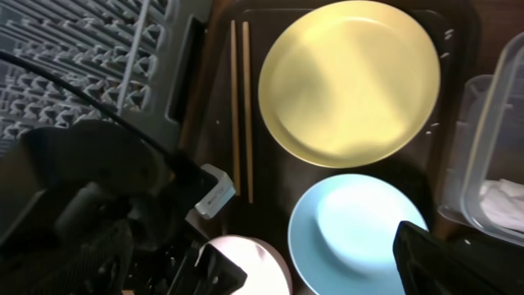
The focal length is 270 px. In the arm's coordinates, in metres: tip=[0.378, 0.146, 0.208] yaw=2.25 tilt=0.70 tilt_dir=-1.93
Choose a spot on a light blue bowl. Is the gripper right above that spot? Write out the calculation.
Light blue bowl: at (352, 208)
Going straight down, the gripper lands at: (336, 208)
Gap right in the image ≈ 0.016 m
Gap up in the image ≈ 0.000 m
Image right, in the arm's axes = (cos(yaw), sin(yaw)) = (cos(2.25), sin(2.25)) = (-0.628, 0.778)
Image up, in the arm's axes = (-sin(yaw), cos(yaw)) = (-0.778, -0.628)
Move = gap right × image right + gap up × image up = 0.016 × (-0.628, 0.778) + 0.000 × (-0.778, -0.628) = (-0.010, 0.012) m
Goal = tip + move = (0.378, 0.146) + (-0.010, 0.012) = (0.368, 0.158) m
Length of the move = √((-0.010)² + 0.012²) = 0.016 m
Lined up (within 0.02 m)? 0.016 < 0.02, so yes
